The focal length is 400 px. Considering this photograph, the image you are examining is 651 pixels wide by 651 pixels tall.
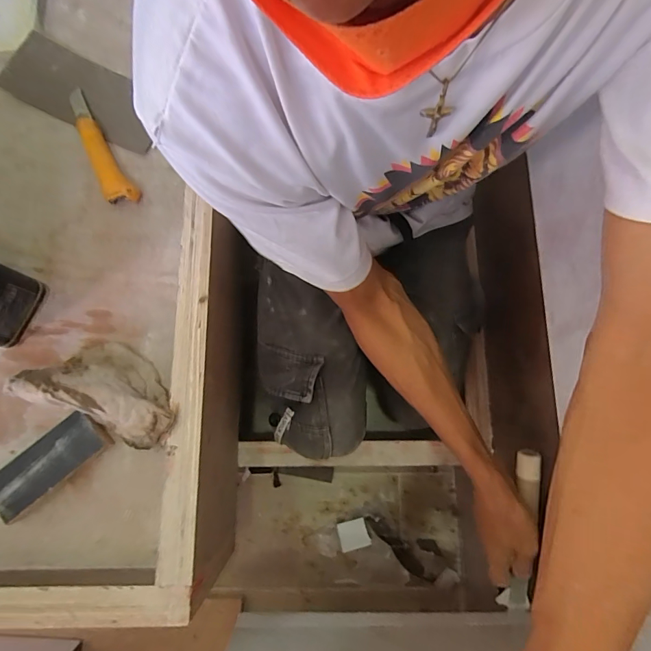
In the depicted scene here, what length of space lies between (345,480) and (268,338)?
406 mm

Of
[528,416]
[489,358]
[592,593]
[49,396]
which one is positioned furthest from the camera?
[489,358]

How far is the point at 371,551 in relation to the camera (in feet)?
2.41

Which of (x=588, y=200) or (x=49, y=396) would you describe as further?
(x=49, y=396)

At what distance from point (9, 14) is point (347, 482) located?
931 mm

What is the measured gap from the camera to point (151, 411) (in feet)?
1.33

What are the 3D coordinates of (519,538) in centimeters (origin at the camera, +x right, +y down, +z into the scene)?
(20.8, 22.9, 42.7)

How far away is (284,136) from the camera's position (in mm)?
234

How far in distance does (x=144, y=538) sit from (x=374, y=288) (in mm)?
370

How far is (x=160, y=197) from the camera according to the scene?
51.3cm

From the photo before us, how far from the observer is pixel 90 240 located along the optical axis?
19.86 inches

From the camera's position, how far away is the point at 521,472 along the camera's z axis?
0.46 m

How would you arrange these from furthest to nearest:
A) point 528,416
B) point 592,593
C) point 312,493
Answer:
point 312,493 > point 528,416 > point 592,593

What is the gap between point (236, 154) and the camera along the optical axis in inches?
9.46

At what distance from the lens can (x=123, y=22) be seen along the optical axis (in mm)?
577

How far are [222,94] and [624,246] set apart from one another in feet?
0.77

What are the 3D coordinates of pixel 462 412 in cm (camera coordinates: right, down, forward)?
(15.1, 9.6, 43.8)

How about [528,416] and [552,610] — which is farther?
[528,416]

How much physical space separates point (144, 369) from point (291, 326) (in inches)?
7.02

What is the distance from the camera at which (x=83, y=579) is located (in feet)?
1.36

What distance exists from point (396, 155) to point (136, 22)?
171mm

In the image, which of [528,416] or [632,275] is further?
[528,416]

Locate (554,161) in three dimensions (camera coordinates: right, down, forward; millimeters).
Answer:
(237, -170, 412)
